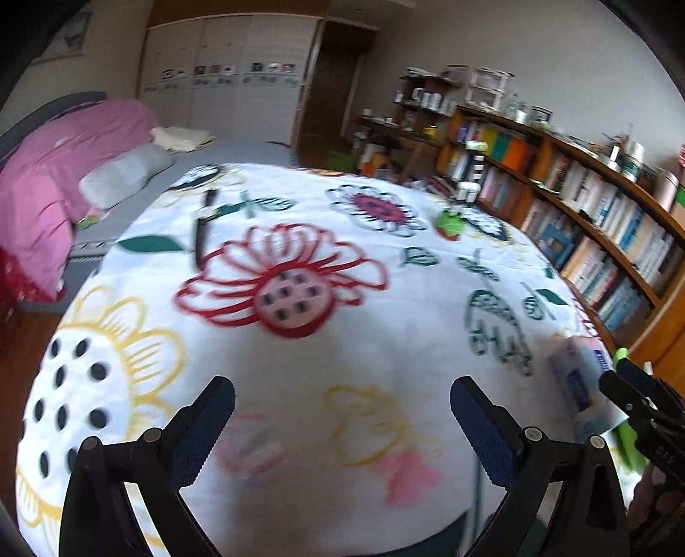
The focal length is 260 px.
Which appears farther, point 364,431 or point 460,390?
point 364,431

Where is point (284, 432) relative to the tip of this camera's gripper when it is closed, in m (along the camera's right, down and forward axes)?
(-0.037, 0.046, 0.017)

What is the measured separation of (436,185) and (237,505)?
1.846 meters

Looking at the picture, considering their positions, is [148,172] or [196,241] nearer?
[196,241]

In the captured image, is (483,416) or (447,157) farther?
(447,157)

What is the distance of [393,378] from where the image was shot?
191mm

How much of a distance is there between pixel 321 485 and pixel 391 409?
0.072m

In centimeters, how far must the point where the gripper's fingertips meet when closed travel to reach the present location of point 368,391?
6.0

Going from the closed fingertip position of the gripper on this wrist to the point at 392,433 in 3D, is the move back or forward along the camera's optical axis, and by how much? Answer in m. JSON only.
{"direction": "forward", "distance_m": 0.030}

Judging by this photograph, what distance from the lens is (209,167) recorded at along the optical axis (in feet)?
1.331

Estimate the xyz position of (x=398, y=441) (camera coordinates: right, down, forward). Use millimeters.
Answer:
(36, 94, 157)

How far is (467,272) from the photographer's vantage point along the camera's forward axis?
323mm

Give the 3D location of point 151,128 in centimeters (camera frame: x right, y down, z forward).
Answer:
(-153.8, -138.4, 133.1)

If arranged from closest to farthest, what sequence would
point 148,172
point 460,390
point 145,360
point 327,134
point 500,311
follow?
point 460,390
point 145,360
point 500,311
point 148,172
point 327,134

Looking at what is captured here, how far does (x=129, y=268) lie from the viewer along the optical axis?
201 millimetres

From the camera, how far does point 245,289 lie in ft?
0.718

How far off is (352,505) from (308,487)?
0.029 metres

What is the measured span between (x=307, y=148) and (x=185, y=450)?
12.898 ft

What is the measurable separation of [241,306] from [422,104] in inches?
91.34

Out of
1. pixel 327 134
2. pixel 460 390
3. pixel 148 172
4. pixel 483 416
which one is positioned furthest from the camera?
pixel 327 134

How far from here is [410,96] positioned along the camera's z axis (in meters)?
1.841

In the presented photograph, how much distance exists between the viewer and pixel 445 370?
207 millimetres

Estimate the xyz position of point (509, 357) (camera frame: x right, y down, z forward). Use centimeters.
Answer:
(17.3, 5.9, 23.4)

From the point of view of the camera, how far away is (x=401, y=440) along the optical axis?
0.158 meters

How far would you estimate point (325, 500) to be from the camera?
0.122 m

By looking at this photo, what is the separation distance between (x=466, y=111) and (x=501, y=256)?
1500 millimetres

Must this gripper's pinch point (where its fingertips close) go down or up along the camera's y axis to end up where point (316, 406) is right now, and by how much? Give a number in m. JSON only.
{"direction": "down", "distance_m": 0.034}
